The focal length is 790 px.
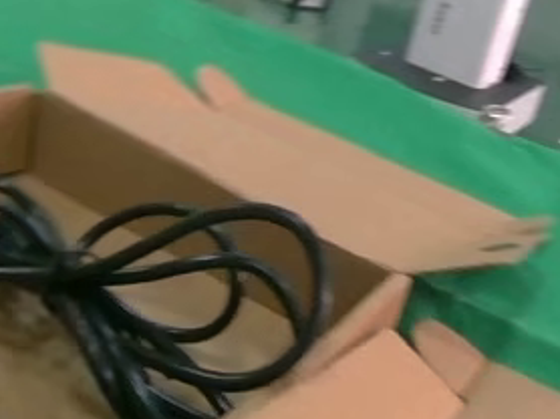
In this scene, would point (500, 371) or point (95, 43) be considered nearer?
point (500, 371)

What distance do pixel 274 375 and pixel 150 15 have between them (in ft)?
1.89

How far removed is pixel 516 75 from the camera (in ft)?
8.99

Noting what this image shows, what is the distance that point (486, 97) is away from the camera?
2423 millimetres

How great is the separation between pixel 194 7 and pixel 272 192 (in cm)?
47.0

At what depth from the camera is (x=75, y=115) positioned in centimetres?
45.4

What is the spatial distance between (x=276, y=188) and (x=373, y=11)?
3959mm

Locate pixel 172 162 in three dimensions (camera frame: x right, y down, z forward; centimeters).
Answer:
(-5.5, -2.6, 42.6)

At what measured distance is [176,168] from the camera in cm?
42.5

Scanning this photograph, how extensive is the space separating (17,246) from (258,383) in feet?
0.46

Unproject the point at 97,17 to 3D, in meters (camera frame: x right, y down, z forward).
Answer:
(-0.168, -0.180, 0.752)

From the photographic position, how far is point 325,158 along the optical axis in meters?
0.58

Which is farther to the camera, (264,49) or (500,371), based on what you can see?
(264,49)

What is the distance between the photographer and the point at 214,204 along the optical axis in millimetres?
417

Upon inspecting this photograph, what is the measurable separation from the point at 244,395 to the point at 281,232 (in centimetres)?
9.5

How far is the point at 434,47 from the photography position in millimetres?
2504

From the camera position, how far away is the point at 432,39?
2.50 metres

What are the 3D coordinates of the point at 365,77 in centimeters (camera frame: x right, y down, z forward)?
(8.3, -12.8, 75.4)

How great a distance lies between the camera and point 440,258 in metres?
0.40

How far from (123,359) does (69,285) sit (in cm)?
4.1

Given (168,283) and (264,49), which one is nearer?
(168,283)
